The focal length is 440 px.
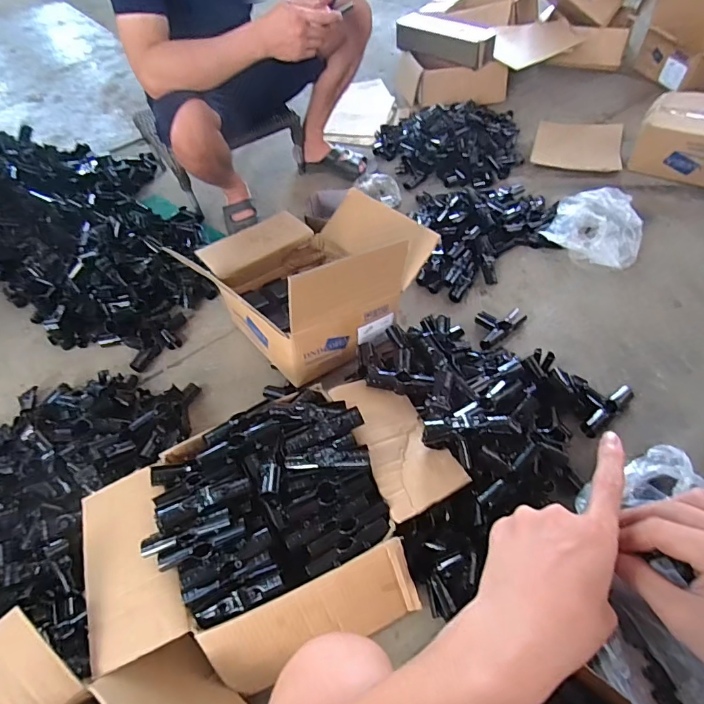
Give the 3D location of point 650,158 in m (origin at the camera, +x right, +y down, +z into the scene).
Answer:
(0.960, -0.621, 1.420)

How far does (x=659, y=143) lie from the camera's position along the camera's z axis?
1384 mm

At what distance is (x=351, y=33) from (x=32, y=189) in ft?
3.40

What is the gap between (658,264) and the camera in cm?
113.2

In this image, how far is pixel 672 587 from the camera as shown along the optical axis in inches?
11.37

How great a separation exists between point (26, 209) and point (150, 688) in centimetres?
130.2

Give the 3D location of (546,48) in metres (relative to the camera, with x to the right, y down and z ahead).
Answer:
(0.835, -1.304, 1.897)

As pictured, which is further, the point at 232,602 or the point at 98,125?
the point at 98,125

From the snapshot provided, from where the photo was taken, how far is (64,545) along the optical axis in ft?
2.39

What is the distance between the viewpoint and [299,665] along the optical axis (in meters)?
0.33

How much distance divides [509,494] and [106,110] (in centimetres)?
231.7

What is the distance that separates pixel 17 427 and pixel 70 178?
0.89m

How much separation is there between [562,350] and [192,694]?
93.0 centimetres

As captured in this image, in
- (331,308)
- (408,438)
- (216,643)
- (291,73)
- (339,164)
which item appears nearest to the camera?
(216,643)

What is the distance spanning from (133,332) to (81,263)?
9.30 inches

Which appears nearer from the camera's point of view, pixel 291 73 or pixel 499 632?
pixel 499 632

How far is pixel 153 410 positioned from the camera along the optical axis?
2.952 ft

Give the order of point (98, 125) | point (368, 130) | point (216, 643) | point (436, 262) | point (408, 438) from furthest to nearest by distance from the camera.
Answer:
point (98, 125) > point (368, 130) > point (436, 262) > point (408, 438) > point (216, 643)

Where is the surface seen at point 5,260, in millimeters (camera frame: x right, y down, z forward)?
(-995, -264, 1269)

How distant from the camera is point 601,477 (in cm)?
32.4

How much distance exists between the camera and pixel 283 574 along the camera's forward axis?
24.47 inches

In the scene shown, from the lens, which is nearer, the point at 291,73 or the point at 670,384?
the point at 670,384

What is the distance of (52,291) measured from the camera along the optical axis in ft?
3.80
